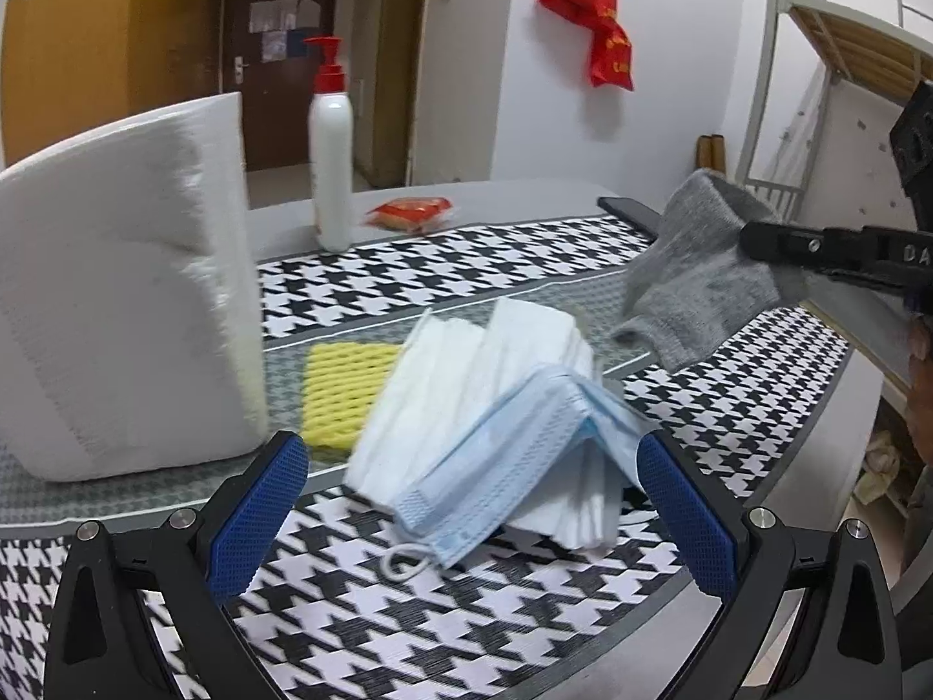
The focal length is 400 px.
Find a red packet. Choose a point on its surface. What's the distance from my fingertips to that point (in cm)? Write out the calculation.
Where the fingertips would meet: at (470, 420), depth ≈ 13.1 cm
Red packet: at (410, 214), depth ≈ 39.4 cm
Ahead = object depth - fingertip depth = 39.4 - 13.1 = 26.3 cm
Right of the fingertips ≈ -6.1 cm
Down from the fingertips ≈ -14.0 cm
Total distance = √(ahead² + right² + down²) = √(26.3² + (-6.1)² + (-14.0)²) = 30.4 cm
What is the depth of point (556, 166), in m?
1.519
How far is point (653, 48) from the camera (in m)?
1.359
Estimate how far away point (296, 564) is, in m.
0.132
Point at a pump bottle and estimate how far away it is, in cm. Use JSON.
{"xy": [331, 172], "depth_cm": 31.0}
